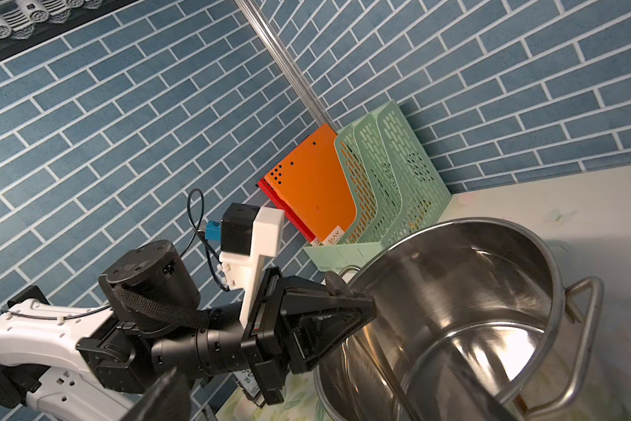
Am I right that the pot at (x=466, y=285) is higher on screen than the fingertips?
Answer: Yes.
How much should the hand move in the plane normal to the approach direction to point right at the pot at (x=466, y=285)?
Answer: Move the gripper 0.22 m right and 0.22 m down.
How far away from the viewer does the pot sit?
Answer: Depth: 0.45 m.
